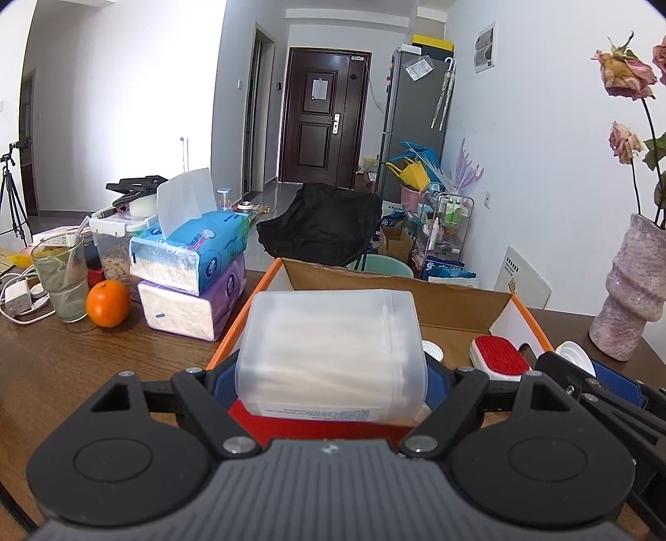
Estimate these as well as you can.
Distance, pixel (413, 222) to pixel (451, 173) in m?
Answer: 0.53m.
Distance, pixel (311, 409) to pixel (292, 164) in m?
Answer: 4.65m.
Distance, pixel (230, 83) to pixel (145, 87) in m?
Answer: 0.81m.
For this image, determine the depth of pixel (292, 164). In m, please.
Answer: 4.40m.
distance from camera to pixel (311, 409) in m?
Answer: 0.12m.
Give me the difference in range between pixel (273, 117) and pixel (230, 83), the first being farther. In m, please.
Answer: 1.42m.
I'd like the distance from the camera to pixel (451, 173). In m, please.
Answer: 2.25m.
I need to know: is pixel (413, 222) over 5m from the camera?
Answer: Nope.
